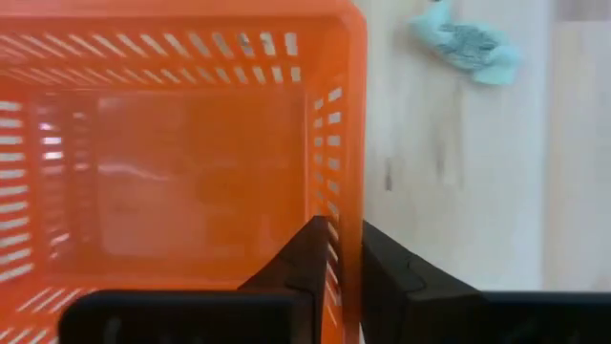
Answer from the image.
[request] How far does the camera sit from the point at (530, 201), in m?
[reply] The depth is 0.157 meters.
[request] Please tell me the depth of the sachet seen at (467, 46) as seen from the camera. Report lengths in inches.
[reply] 5.5 inches or so.
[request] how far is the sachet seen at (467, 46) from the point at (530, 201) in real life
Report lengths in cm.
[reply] I get 8.5 centimeters.
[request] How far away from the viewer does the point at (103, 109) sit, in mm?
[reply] Maybe 139 millimeters.
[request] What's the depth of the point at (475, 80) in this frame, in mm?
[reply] Roughly 149 millimeters from the viewpoint.
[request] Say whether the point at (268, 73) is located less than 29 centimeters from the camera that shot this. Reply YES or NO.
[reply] YES.
